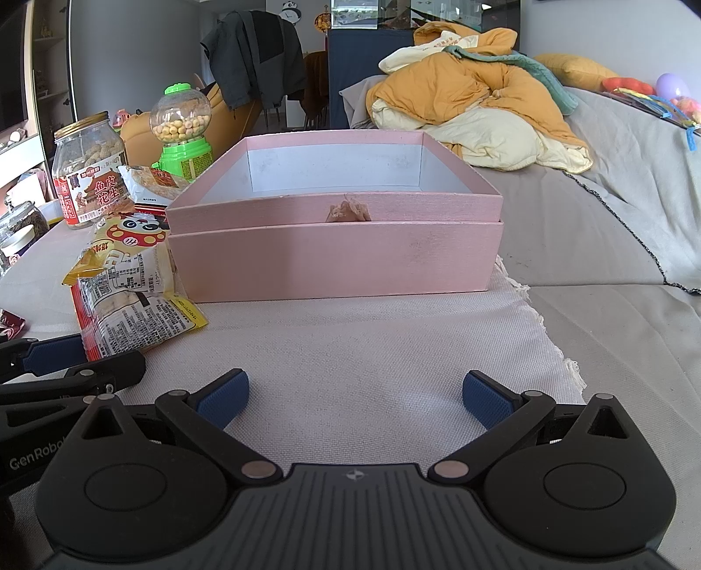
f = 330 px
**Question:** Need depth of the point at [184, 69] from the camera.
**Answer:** I'd estimate 3087 mm.

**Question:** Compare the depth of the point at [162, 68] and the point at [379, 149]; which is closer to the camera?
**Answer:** The point at [379, 149] is closer to the camera.

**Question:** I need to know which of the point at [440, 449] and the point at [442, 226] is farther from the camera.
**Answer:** The point at [442, 226] lies farther out.

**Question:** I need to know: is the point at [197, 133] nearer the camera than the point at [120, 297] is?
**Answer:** no

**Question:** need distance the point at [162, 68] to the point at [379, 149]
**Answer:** That's roughly 4105 mm.

